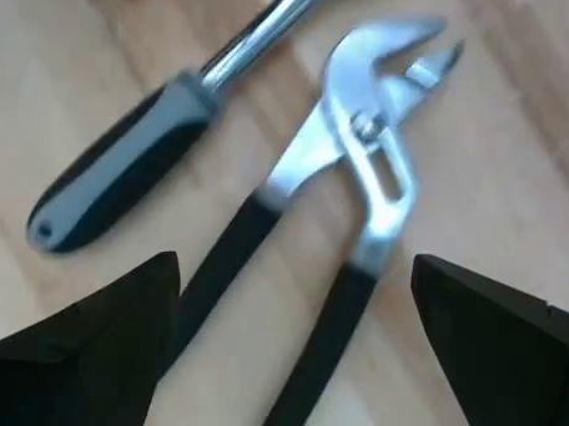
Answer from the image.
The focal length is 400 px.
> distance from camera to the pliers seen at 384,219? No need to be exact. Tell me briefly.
15 cm, roughly.
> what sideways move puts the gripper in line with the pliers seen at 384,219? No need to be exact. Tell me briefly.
3 cm right, roughly.
